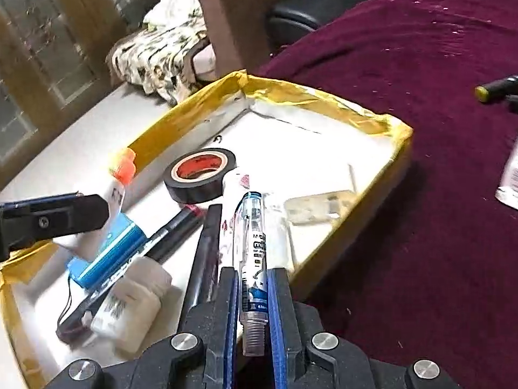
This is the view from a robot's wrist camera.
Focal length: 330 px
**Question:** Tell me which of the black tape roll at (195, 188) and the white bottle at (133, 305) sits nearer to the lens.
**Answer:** the white bottle

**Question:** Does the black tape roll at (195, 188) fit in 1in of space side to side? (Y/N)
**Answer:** N

